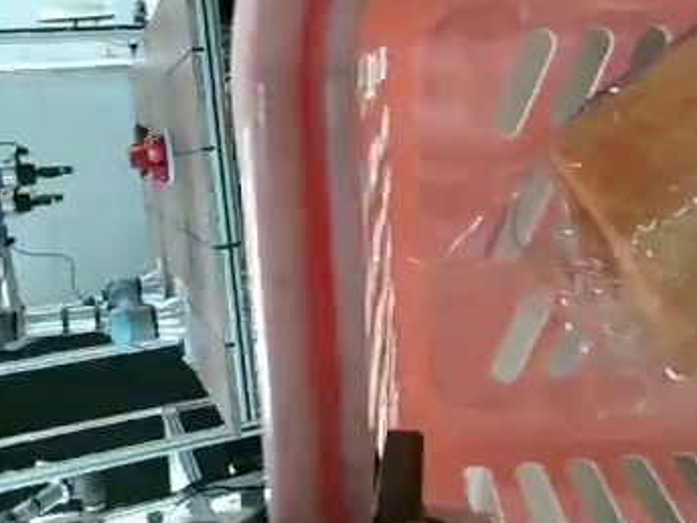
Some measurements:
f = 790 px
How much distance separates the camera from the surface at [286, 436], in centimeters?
10.1

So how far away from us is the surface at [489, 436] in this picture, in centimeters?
24.9

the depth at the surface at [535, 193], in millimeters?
241

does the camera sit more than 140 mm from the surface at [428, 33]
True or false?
True

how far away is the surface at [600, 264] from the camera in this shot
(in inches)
9.7

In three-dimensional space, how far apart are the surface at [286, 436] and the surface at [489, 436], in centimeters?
16.0

